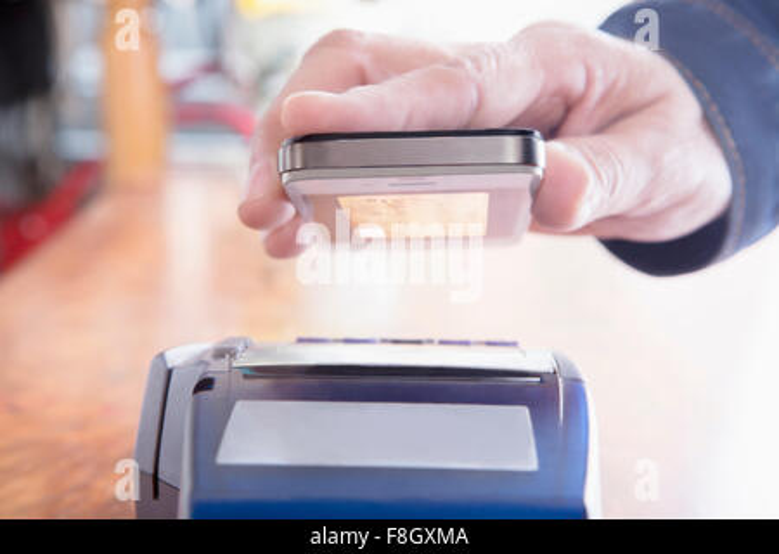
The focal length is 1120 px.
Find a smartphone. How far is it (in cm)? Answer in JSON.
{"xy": [418, 180], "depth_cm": 23.3}
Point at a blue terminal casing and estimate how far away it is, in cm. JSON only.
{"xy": [357, 385], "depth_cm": 23.5}
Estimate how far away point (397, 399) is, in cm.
23.2
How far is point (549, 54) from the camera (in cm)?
30.7
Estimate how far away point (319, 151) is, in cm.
23.0
